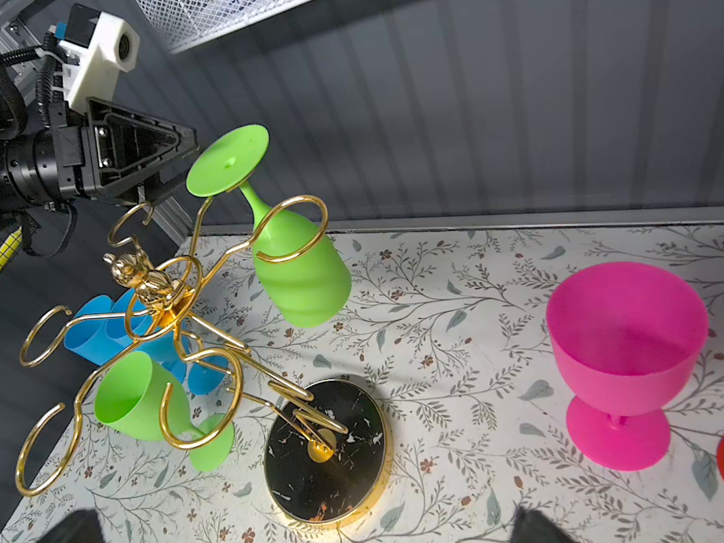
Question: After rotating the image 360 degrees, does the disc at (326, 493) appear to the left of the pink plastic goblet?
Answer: Yes.

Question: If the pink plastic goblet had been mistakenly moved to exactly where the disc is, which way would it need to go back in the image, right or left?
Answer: Right.

